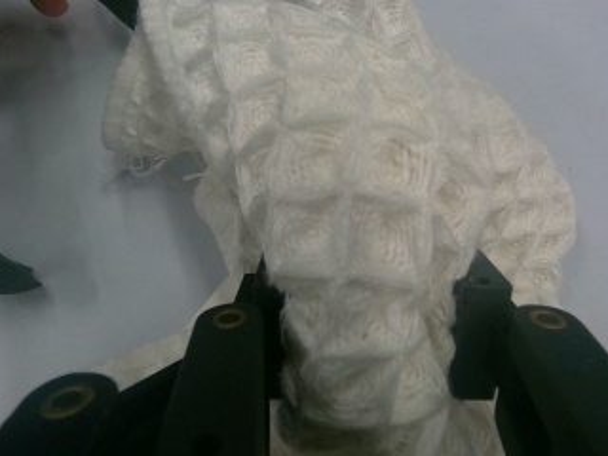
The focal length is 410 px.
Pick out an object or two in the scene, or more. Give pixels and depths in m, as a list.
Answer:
- white waffle-weave cloth (352, 200): 0.067 m

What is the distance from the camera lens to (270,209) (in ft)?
0.229

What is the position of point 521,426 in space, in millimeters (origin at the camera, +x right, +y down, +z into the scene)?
(35, 32, 65)

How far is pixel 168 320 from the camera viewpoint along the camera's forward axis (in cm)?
12.7

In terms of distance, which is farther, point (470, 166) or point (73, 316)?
point (73, 316)

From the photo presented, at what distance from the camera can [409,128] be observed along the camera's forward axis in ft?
0.233

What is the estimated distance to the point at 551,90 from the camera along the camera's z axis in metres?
0.154

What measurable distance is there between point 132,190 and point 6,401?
0.072 m

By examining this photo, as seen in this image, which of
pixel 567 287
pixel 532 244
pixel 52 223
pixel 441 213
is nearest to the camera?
pixel 441 213

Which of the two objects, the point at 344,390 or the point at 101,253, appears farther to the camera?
the point at 101,253

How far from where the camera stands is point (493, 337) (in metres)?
0.074

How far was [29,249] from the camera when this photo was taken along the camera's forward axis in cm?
14.2

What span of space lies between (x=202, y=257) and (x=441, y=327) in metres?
0.083

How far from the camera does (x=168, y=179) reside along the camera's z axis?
0.141 meters

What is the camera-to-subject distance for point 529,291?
9.5cm

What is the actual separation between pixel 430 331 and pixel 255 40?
63 mm

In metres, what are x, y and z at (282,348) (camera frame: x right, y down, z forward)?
(-0.004, 0.022, 0.074)

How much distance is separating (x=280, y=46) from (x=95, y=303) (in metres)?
0.100
